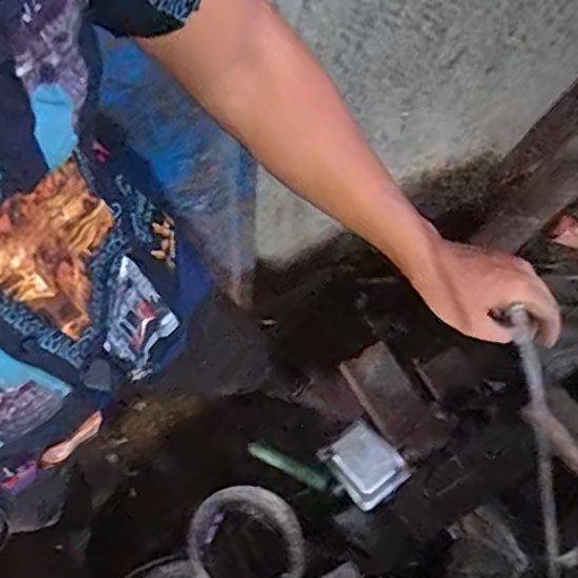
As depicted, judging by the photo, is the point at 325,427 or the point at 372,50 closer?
the point at 372,50

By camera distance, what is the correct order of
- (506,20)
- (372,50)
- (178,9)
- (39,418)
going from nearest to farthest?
(178,9), (39,418), (372,50), (506,20)

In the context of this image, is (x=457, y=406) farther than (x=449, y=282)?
Yes

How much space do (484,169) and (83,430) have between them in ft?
4.13

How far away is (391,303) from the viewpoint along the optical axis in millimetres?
1502

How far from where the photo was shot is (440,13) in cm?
98.0

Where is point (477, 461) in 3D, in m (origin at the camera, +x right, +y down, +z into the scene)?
(0.335, 0.308, 1.132)

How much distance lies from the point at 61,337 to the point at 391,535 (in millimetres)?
497

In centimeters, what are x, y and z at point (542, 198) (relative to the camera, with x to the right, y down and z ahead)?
(55.8, -19.7, 145.0)

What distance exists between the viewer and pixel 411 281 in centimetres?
55.2

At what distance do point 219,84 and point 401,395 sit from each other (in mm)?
928

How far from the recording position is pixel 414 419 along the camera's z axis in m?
1.21

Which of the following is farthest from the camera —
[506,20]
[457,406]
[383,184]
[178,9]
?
[457,406]

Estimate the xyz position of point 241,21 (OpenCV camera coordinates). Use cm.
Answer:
(-2.9, -16.3, 39.1)

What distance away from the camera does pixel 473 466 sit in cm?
112.6

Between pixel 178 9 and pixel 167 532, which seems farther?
pixel 167 532

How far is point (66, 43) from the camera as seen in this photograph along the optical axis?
0.882 ft

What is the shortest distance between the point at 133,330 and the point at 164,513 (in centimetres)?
88.9

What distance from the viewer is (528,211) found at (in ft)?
4.90

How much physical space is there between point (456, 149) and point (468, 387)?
525mm

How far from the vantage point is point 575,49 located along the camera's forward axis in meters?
1.25

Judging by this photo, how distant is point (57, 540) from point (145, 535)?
0.588 ft

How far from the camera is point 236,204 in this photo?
3.436 feet
